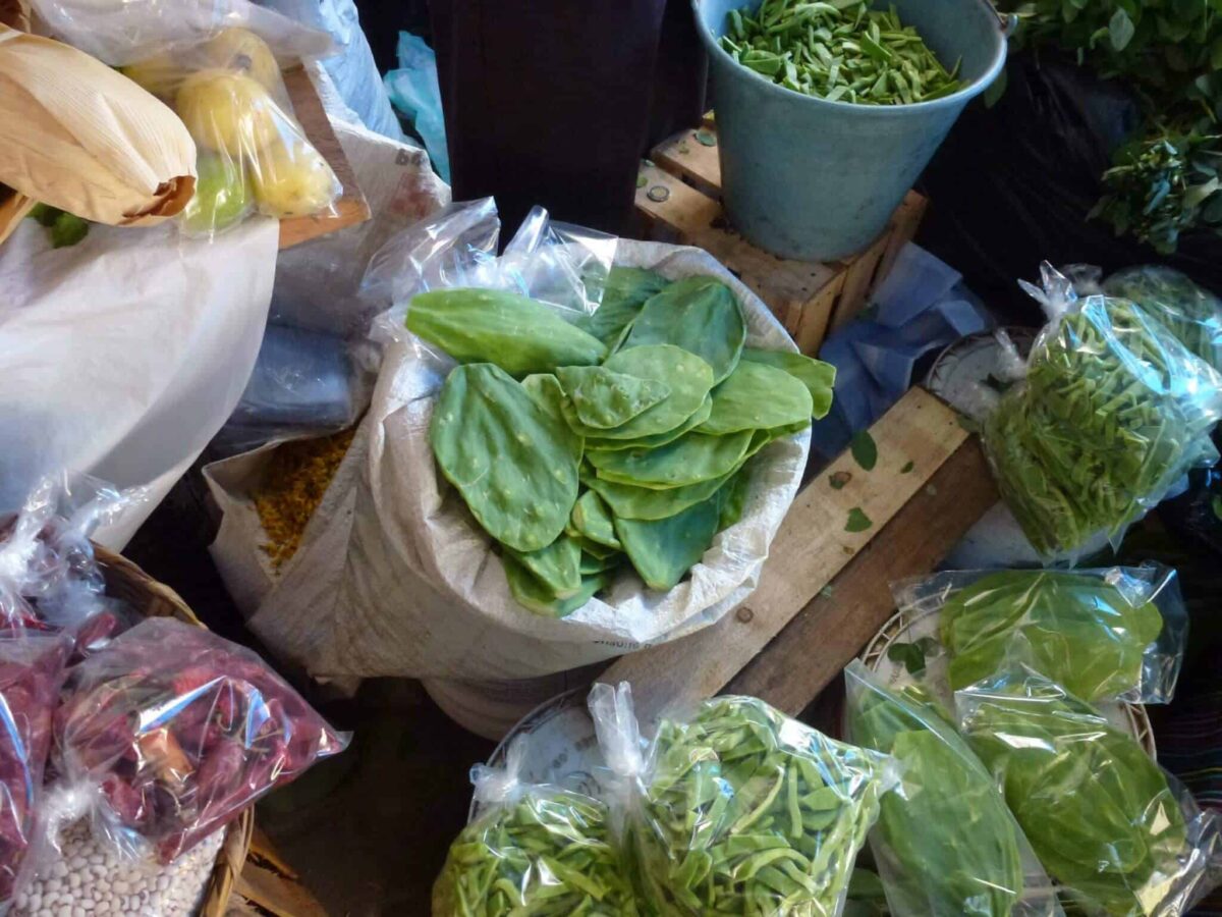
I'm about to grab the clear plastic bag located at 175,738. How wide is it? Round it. approx. 0.2 m
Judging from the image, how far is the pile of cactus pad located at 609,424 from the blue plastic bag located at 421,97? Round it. approx. 0.9 m
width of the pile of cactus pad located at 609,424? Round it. approx. 0.4 m
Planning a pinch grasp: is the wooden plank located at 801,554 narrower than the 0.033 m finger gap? no
